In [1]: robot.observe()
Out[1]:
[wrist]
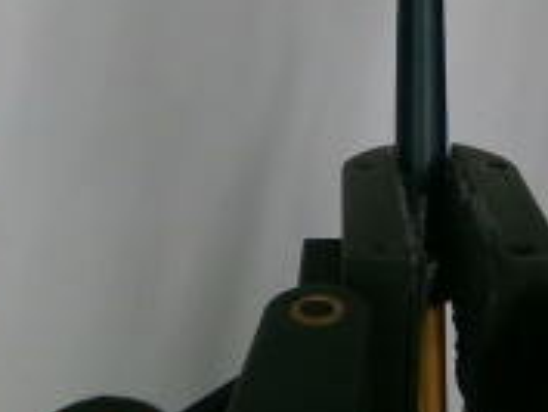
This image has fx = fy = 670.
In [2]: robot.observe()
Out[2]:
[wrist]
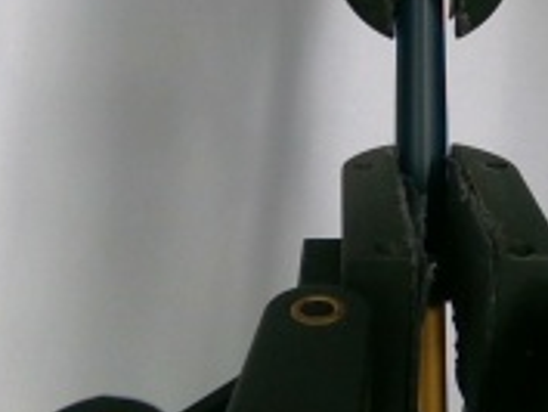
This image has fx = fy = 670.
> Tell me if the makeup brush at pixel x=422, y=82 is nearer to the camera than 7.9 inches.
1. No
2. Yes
2. Yes
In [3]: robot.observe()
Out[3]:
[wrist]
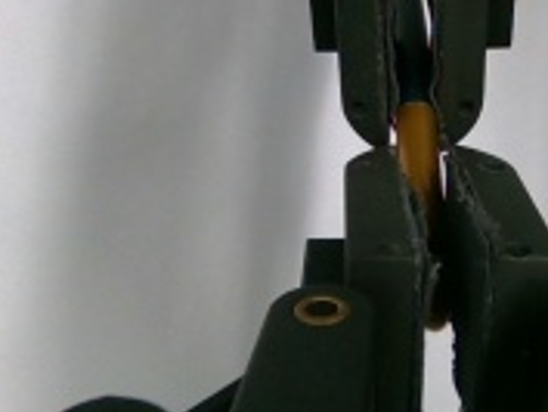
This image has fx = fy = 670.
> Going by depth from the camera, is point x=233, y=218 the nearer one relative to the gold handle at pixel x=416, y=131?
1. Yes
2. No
2. No
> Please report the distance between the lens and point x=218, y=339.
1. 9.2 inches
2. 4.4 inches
1. 9.2 inches
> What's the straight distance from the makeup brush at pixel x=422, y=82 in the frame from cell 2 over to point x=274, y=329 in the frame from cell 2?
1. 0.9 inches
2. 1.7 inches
2. 1.7 inches
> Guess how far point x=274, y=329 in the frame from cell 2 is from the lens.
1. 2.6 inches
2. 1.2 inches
1. 2.6 inches
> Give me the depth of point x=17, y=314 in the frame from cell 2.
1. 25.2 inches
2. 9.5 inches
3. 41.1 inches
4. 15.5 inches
2. 9.5 inches
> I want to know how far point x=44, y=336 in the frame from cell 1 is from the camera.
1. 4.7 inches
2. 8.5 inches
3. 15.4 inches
2. 8.5 inches
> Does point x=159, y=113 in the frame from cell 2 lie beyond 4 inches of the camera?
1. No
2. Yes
2. Yes
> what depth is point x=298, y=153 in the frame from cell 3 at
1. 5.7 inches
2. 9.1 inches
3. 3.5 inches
2. 9.1 inches
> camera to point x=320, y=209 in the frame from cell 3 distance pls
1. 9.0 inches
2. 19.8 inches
1. 9.0 inches
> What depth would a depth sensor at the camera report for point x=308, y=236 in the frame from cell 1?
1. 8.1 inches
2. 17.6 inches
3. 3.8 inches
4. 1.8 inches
1. 8.1 inches
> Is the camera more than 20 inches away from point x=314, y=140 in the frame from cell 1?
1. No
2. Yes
1. No
